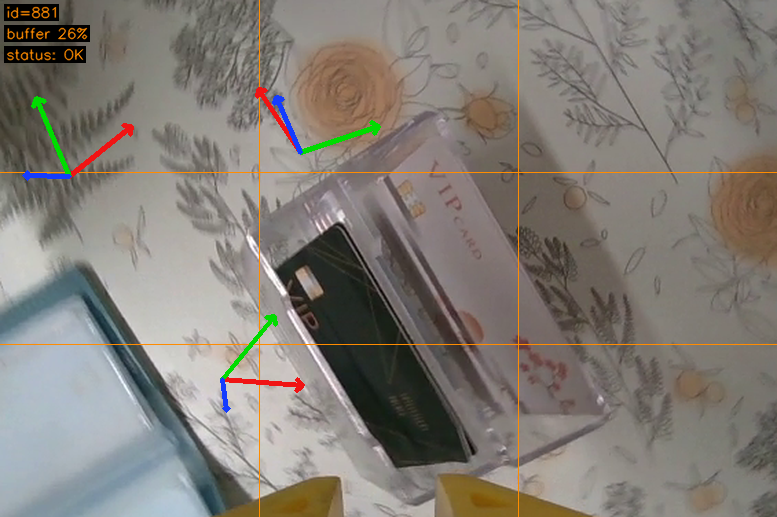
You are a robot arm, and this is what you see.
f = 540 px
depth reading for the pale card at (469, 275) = 16.0 cm
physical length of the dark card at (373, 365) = 8.5 cm
